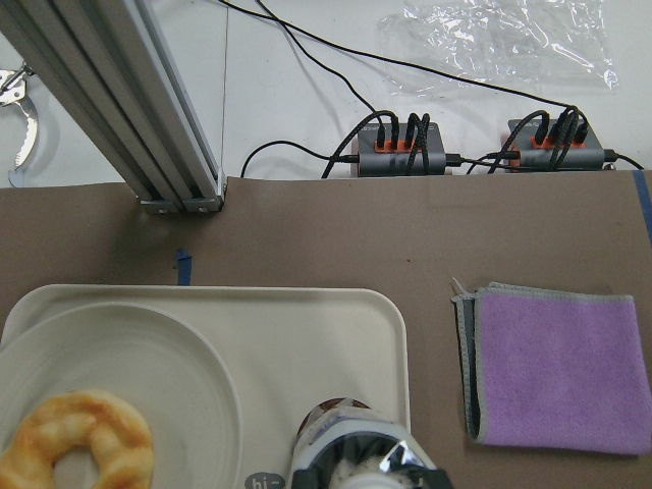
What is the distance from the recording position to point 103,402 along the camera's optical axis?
0.322 m

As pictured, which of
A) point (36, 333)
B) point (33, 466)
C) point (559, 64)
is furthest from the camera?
point (559, 64)

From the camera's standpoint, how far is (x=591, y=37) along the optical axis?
0.606 m

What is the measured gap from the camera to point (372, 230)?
402mm

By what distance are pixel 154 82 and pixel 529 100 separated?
47.7cm

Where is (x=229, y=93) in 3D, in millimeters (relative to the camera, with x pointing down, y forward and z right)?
(-182, 572, -118)

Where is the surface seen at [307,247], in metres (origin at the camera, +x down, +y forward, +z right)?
(0.003, 0.396, -0.017)

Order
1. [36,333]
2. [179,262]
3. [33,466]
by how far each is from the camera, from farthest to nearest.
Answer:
[179,262] → [36,333] → [33,466]

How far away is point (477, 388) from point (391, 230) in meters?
0.142

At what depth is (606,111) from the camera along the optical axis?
56.8 cm

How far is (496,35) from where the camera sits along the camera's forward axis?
1.984 feet

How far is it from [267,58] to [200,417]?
1.431ft

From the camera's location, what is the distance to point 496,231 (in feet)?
1.325

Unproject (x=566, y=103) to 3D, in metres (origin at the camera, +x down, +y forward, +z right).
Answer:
(-0.170, 0.572, 0.291)

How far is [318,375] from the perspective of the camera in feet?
1.180

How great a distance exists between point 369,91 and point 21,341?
1.454ft

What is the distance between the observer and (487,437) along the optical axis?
0.330 metres

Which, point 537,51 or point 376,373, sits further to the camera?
point 537,51

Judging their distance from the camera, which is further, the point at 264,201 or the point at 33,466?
the point at 264,201

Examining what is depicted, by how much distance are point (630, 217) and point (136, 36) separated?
1.340ft

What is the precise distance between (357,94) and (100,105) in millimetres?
366

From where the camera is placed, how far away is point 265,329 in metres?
0.371

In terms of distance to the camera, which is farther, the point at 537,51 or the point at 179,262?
the point at 537,51
